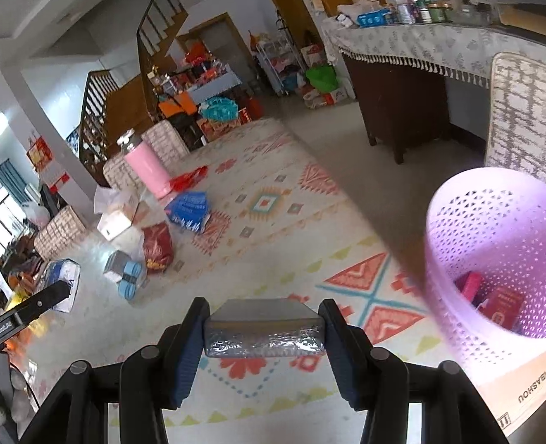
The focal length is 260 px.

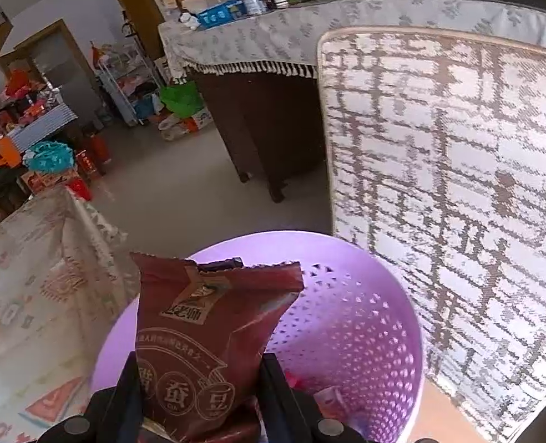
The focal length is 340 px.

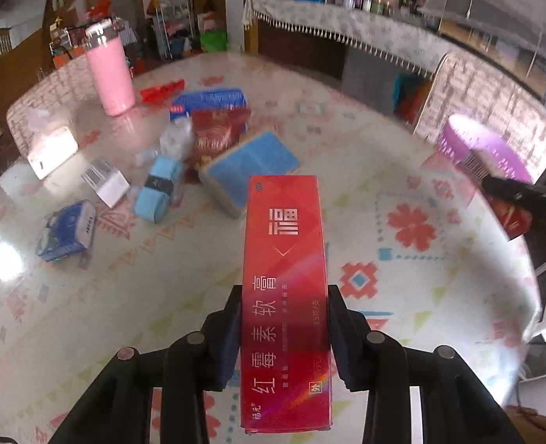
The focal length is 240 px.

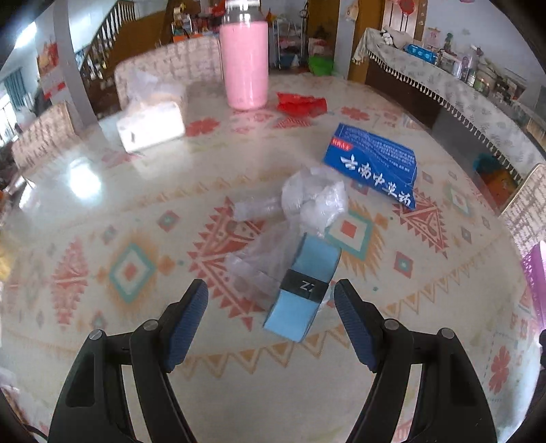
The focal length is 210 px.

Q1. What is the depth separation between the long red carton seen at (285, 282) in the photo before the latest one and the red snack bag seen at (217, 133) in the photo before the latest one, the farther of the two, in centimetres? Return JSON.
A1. {"estimate_cm": 11}

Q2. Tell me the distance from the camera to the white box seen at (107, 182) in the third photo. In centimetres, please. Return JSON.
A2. {"estimate_cm": 20}

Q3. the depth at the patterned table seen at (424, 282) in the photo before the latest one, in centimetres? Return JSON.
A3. {"estimate_cm": 17}

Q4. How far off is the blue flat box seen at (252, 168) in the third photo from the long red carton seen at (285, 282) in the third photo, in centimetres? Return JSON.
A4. {"estimate_cm": 12}

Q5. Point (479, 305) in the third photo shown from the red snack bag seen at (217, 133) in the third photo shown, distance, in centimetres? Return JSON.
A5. {"estimate_cm": 30}

